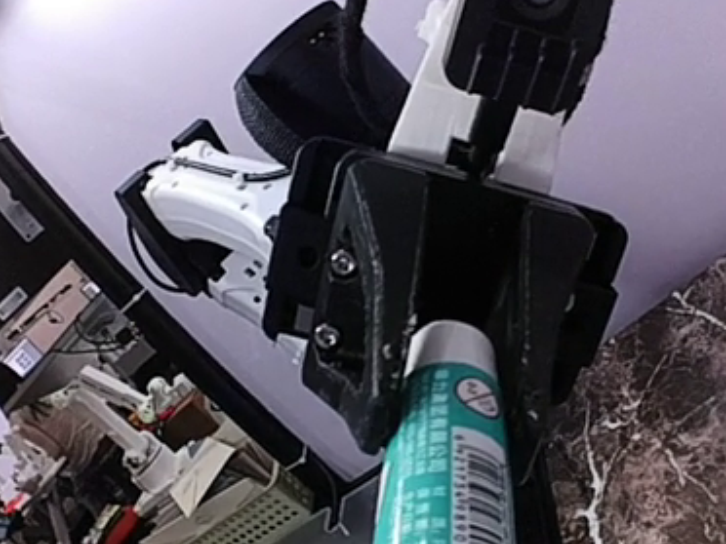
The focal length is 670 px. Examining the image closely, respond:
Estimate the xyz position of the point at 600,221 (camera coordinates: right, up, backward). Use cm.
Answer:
(7.1, 1.6, -19.3)

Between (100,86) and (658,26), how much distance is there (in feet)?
1.945

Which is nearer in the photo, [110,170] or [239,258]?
[239,258]

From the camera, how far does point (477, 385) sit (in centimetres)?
12.0

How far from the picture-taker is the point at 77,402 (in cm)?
125.6

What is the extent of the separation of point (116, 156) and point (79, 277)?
0.850 ft

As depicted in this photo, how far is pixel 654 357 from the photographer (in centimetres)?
58.9

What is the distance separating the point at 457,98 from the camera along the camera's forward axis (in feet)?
0.631

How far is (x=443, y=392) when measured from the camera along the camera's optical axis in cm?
11.7

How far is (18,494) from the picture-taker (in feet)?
10.621

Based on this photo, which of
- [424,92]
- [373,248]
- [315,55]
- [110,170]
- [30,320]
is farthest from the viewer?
[30,320]

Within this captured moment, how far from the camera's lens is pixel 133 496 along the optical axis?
9.609ft

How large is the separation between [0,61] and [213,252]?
41.2 cm

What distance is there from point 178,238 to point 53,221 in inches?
12.13

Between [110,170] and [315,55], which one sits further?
[110,170]

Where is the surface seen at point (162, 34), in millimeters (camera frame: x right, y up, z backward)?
(-214, 249, -656)

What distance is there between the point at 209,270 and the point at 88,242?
292mm

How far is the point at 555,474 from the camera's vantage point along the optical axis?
0.567m

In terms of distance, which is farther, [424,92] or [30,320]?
[30,320]

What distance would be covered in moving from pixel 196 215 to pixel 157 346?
36.9 centimetres

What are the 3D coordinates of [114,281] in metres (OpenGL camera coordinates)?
(-0.293, -0.010, -0.752)

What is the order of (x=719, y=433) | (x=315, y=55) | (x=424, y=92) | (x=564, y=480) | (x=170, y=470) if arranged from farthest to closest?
(x=170, y=470)
(x=564, y=480)
(x=719, y=433)
(x=315, y=55)
(x=424, y=92)

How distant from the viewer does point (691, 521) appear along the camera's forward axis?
41.0cm
